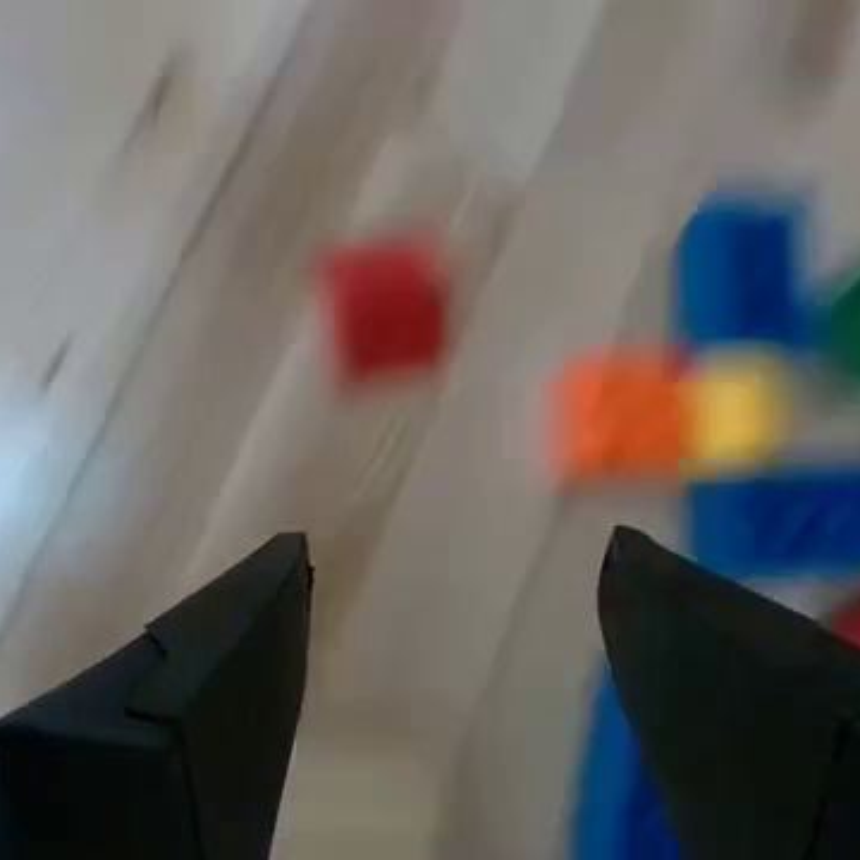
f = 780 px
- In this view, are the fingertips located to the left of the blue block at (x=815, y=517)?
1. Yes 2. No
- 1
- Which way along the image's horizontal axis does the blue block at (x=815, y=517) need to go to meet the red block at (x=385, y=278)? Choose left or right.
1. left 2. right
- 1
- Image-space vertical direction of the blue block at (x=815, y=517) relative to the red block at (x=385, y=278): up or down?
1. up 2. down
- 2
